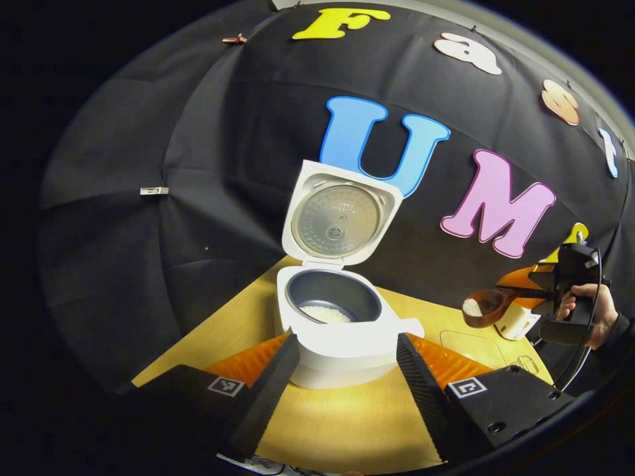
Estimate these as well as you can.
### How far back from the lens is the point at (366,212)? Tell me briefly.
45.8 centimeters from the camera.

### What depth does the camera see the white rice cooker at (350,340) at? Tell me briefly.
That's 25.5 centimeters.

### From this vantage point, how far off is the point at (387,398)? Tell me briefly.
Looks like 29.2 centimeters.

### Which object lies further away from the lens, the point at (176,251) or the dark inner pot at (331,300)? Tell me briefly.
That's the point at (176,251).

